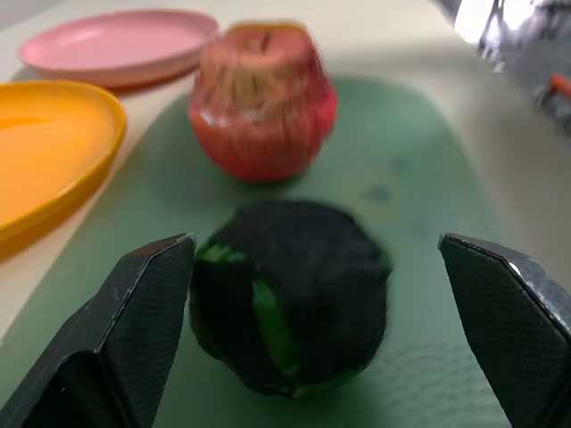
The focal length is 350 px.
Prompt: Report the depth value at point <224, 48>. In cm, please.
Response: Around 17.8 cm.

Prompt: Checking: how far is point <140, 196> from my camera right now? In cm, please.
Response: 20.3 cm.

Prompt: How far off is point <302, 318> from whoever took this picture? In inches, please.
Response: 3.3 in or so.

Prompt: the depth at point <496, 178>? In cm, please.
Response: About 20.7 cm.

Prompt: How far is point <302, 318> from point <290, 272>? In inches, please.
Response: ~0.4 in

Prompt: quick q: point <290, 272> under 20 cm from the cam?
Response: yes

